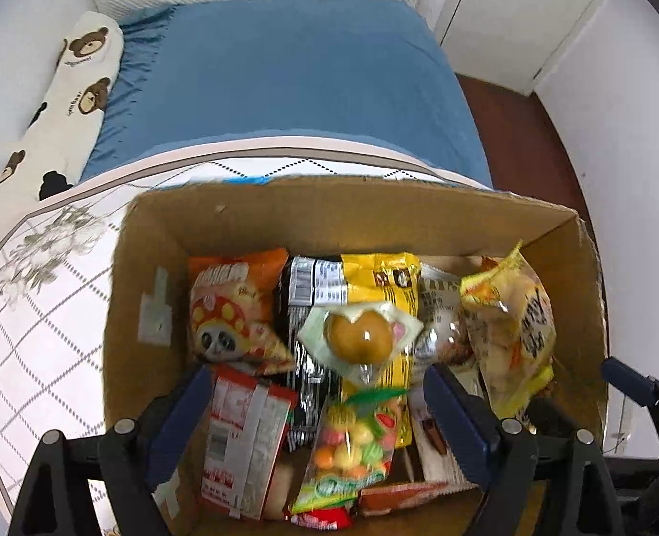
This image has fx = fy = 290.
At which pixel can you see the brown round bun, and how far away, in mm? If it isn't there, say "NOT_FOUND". <359, 338>, 181 millimeters
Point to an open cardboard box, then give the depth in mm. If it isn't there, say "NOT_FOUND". <361, 212>, 183 millimeters
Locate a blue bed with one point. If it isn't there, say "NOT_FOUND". <285, 78>
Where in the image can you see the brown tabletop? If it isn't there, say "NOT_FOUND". NOT_FOUND
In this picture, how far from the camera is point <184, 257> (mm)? 207
